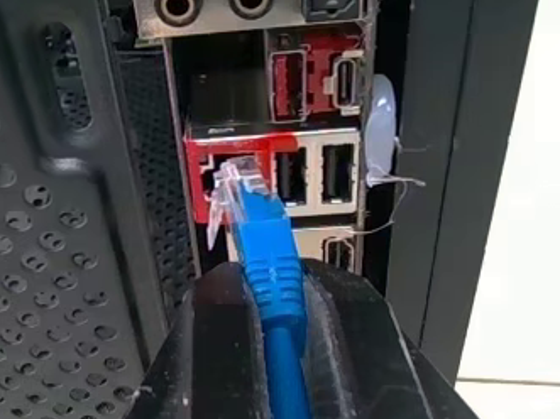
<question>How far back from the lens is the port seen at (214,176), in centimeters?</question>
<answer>Roughly 12.6 cm.</answer>
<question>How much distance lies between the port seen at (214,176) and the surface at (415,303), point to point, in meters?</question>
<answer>0.056 m or so.</answer>
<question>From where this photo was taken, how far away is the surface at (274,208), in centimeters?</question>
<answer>Looks like 10.8 cm.</answer>
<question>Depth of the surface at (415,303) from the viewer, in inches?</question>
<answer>6.0 in, roughly.</answer>
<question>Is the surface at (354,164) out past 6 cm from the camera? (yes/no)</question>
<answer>yes</answer>
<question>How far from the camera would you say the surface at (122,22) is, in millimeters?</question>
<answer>I'd say 110 mm.</answer>
